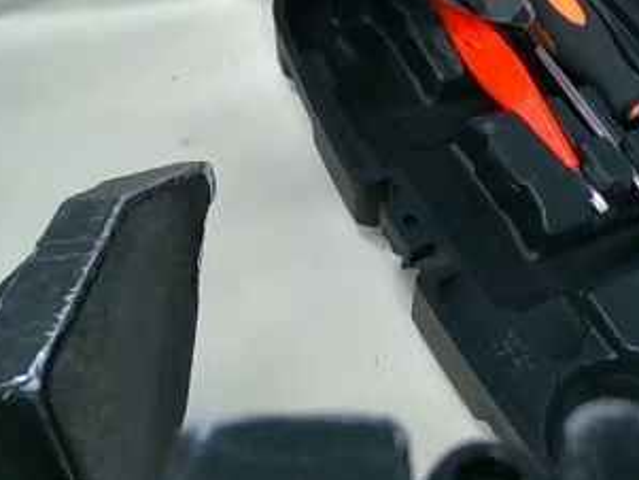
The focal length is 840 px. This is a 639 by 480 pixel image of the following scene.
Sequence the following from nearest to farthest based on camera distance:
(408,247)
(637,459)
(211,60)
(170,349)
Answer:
(637,459), (170,349), (408,247), (211,60)

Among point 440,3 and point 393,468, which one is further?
point 440,3

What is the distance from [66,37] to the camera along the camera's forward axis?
31.7 centimetres

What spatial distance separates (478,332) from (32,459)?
0.19 m

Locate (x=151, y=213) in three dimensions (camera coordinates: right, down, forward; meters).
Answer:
(-0.016, -0.003, 0.082)

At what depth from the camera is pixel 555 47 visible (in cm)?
30.9

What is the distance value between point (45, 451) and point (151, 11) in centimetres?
28.8

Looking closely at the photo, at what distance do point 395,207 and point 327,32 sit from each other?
3.29 inches

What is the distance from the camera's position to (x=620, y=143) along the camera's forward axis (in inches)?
11.16

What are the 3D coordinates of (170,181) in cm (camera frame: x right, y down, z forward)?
(-1.5, -0.6, 8.9)

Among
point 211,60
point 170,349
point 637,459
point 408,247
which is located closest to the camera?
point 637,459

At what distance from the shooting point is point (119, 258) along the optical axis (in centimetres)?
7.3

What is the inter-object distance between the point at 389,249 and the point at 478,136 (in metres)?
0.05

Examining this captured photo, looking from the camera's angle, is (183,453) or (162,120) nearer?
(183,453)

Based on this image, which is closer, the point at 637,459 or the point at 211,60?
the point at 637,459

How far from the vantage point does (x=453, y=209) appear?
26.8cm

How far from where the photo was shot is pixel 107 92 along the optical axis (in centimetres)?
30.4

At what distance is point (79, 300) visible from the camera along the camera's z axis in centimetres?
6.7

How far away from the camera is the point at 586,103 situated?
292 millimetres

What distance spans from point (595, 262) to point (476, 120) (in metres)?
0.06

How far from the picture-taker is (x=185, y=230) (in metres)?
0.09

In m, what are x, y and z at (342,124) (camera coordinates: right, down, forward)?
(0.008, -0.039, 0.282)
